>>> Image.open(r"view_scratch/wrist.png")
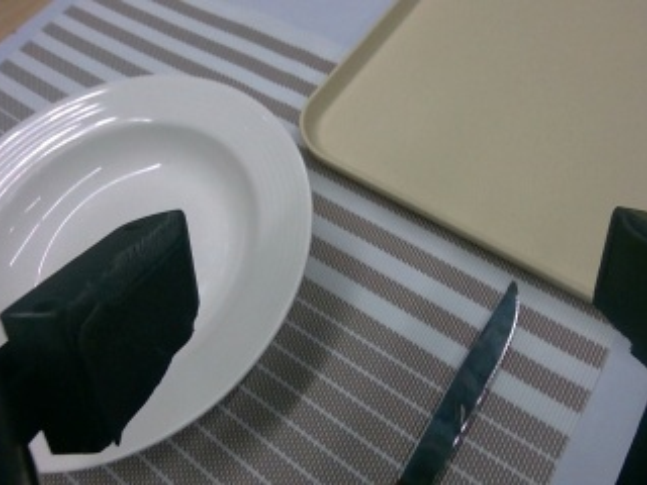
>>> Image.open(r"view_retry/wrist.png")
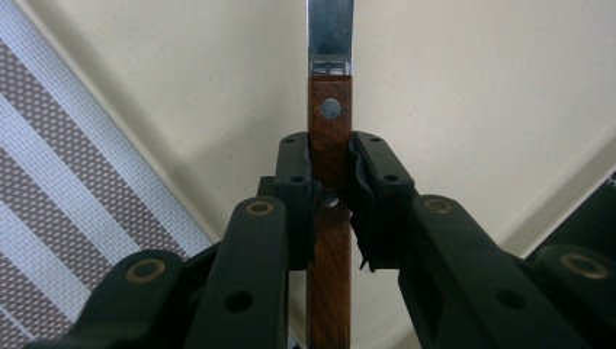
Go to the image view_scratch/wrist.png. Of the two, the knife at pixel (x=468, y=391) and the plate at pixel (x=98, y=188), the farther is the plate.
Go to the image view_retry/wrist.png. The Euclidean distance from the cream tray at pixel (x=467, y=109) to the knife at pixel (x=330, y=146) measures 9.6 centimetres.
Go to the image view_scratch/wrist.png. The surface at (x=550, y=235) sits 22.1 centimetres from the camera.
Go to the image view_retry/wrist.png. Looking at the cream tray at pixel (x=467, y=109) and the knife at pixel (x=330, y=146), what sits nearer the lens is the knife.
